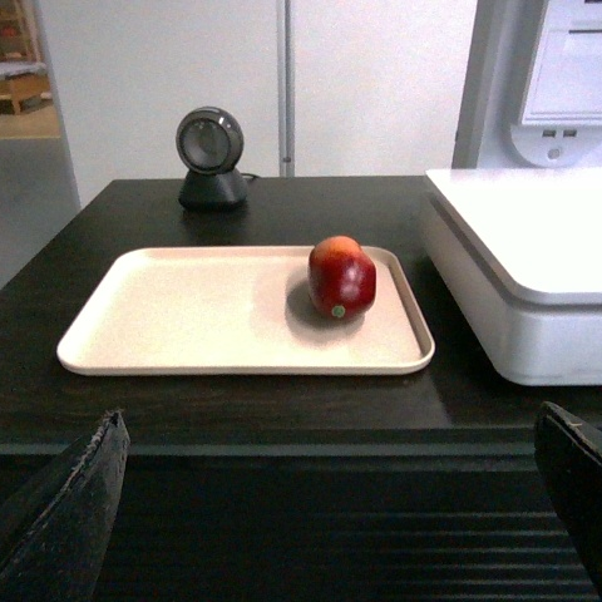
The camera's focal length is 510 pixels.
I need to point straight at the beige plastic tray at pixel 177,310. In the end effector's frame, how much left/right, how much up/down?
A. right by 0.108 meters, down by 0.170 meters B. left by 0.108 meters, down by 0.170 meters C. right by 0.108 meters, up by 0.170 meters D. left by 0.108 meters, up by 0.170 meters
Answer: B
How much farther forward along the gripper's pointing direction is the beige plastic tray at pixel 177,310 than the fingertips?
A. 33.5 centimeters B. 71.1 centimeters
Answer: A
